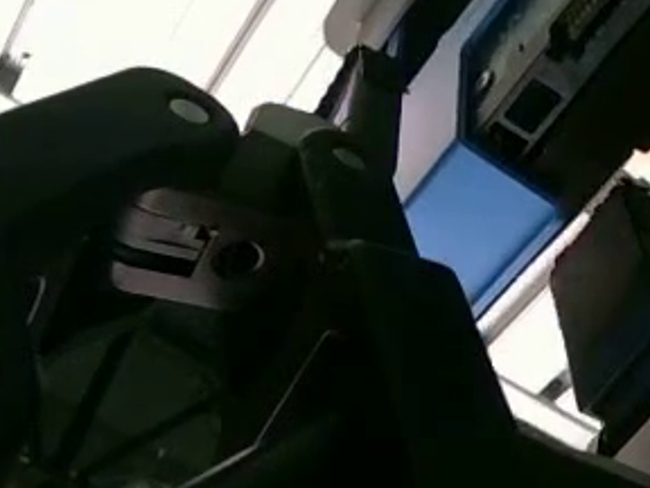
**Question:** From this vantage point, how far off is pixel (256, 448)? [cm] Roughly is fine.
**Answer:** 8 cm

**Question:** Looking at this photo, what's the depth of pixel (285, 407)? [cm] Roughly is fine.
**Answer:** 9 cm

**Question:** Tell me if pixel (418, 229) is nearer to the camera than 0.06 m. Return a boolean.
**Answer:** false

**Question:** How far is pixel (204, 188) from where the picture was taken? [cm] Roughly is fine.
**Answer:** 10 cm

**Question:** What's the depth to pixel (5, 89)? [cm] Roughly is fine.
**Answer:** 33 cm

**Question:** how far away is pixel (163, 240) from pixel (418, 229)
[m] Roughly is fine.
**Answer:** 0.05 m

